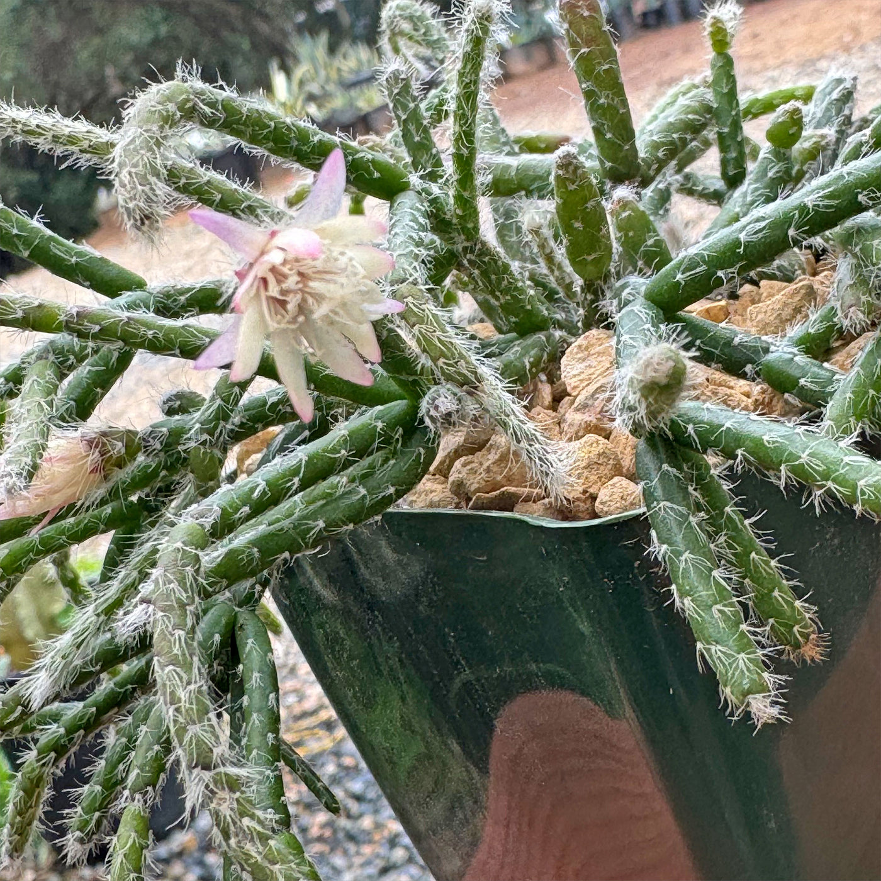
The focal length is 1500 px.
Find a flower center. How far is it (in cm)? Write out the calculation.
Pixel: (309, 288)
Opposite edges: (246, 301), (367, 277)
Span in pixels = sqrt((367 - 246)**2 + (301 - 277)**2) = 123 px
Actual span ~ 1.0 cm
Depth = focal length * actual span / span in pixels = 1500 * 1.0 / 123 = 12.2 cm
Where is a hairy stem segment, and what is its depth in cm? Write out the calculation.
Pixel: (702, 585)
Opposite edges: (644, 440), (760, 722)
Span in pixels = sqrt((760 - 644)**2 + (722 - 440)**2) = 305 px
Actual span ~ 2.7 cm
Depth = focal length * actual span / span in pixels = 1500 * 2.7 / 305 = 13.3 cm
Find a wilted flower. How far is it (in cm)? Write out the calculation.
Pixel: (303, 290)
Opposite edges: (297, 414), (340, 150)
Span in pixels = sqrt((340 - 297)**2 + (414 - 150)**2) = 267 px
Actual span ~ 2.2 cm
Depth = focal length * actual span / span in pixels = 1500 * 2.2 / 267 = 12.4 cm
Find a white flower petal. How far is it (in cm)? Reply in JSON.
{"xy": [292, 372], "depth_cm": 12.7}
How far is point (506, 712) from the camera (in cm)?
16.3
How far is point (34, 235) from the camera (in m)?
0.159
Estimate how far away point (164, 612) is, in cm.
13.2
